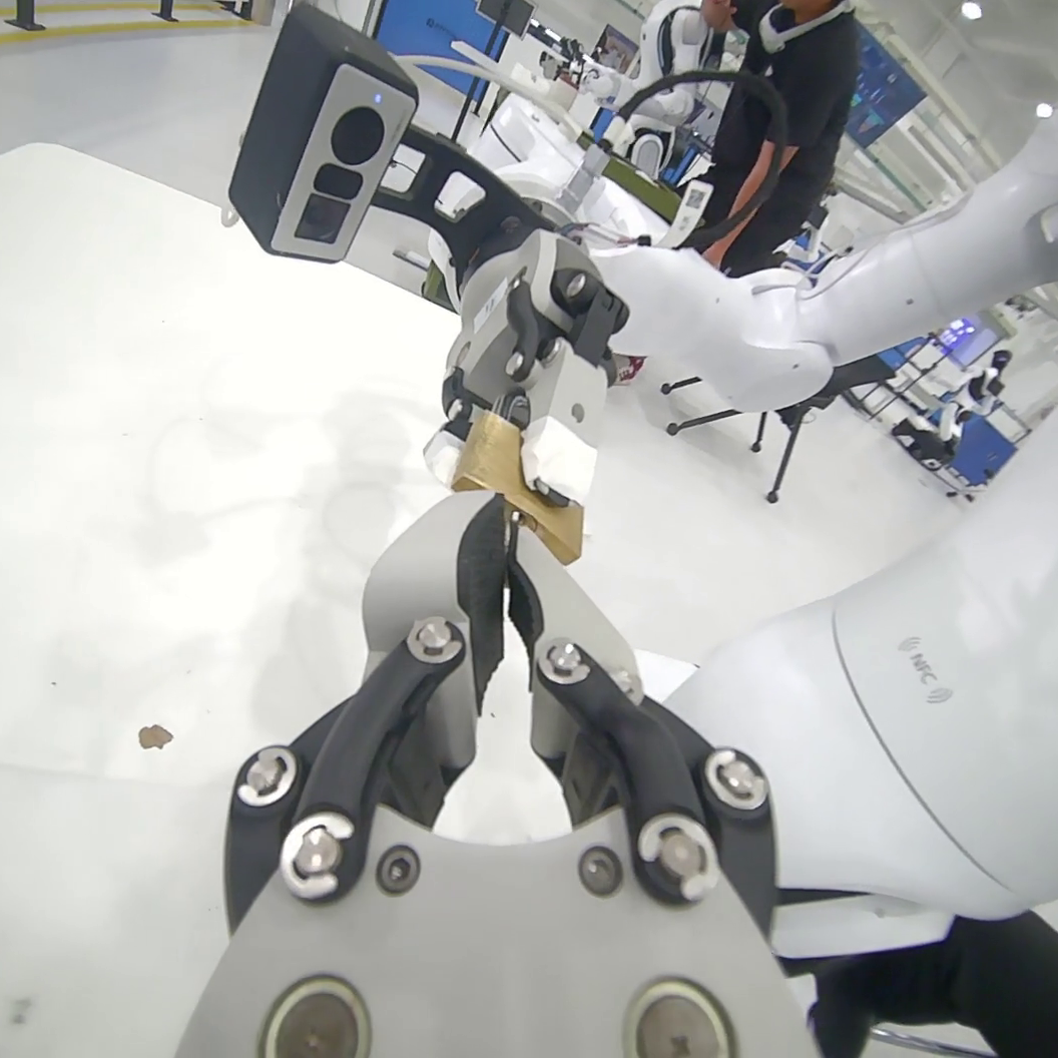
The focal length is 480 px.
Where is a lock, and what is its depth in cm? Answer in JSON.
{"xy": [507, 473], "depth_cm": 14.0}
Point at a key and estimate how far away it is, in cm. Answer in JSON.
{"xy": [512, 536], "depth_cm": 12.5}
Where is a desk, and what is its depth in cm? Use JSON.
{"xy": [104, 399], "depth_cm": 31.6}
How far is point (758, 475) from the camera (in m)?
2.636
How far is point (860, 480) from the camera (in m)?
3.621
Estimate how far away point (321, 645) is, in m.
0.289
